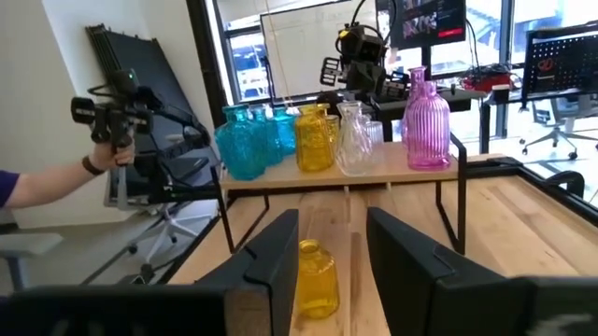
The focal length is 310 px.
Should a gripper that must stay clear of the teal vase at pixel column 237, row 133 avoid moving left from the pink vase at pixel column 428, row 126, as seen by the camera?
Yes.
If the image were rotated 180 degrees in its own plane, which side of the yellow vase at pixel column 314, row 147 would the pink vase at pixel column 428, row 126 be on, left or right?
Left.
